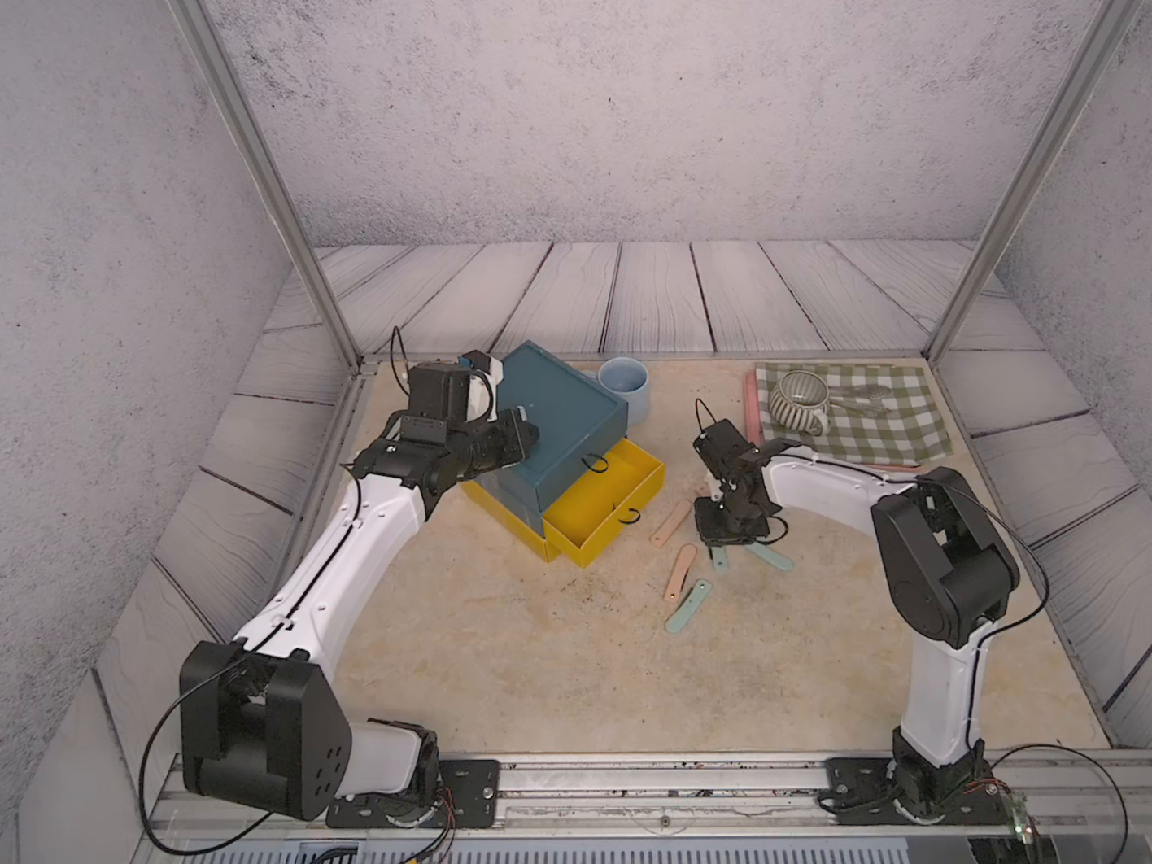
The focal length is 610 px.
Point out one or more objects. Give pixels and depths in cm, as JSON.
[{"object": "pink fruit knife", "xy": [684, 560], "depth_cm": 94.1}, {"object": "yellow middle drawer", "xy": [600, 515], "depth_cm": 84.3}, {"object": "aluminium front rail", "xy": [788, 800], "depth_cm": 74.6}, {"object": "metal spoon", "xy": [874, 401], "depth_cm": 115.3}, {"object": "teal and yellow drawer cabinet", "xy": [568, 496], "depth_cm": 86.7}, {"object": "striped ceramic cup", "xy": [800, 399], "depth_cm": 114.4}]
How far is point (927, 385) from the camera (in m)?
1.160
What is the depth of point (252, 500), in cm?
93.8
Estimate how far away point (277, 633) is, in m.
0.434
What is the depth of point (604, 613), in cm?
89.6
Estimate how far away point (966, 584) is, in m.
0.523
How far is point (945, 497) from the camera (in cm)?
54.1
